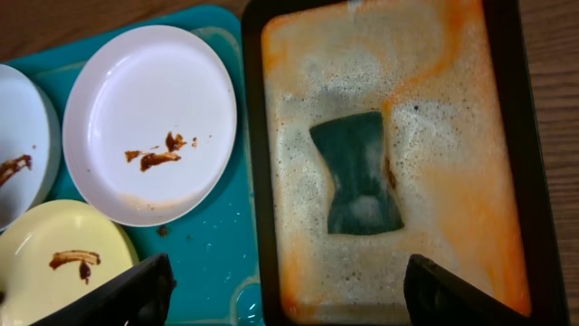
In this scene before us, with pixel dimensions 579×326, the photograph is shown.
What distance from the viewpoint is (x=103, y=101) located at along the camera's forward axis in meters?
0.303

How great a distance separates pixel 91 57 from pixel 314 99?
8.96 inches

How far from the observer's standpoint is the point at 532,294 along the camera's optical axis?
0.649 feet

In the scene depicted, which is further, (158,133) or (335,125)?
(158,133)

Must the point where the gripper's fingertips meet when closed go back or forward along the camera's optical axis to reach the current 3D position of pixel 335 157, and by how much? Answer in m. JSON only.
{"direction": "forward", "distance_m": 0.128}

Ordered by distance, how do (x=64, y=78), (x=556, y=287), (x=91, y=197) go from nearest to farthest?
(x=556, y=287), (x=91, y=197), (x=64, y=78)

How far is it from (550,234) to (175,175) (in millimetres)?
290

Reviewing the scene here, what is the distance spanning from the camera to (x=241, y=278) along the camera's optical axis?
0.255 meters

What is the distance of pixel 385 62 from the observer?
0.235 meters

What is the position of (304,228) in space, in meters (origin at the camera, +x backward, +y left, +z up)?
(-0.239, -0.014, -0.054)

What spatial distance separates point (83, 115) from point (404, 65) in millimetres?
311

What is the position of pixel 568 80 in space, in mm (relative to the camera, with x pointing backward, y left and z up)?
(-213, -206, 60)

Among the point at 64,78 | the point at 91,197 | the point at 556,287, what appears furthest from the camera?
the point at 64,78

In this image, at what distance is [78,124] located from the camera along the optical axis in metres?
0.297

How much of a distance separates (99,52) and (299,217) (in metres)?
0.255

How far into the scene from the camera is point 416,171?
22.3 cm

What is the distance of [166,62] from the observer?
28.8 centimetres

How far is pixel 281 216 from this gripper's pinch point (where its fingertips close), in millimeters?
149

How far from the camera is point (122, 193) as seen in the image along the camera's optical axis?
0.951ft

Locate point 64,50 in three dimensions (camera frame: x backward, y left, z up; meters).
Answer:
(-0.309, 0.236, 0.119)

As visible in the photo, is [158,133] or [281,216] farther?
[158,133]

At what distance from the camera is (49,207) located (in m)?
0.294

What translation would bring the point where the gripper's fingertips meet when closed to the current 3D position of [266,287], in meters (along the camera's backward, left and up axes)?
(-0.142, 0.016, -0.067)

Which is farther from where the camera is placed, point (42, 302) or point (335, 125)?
point (42, 302)

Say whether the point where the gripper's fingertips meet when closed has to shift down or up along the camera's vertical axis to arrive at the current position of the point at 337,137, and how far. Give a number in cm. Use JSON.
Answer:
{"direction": "up", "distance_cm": 5.3}

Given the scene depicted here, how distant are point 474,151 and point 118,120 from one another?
0.323 meters

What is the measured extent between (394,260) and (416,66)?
0.495 ft
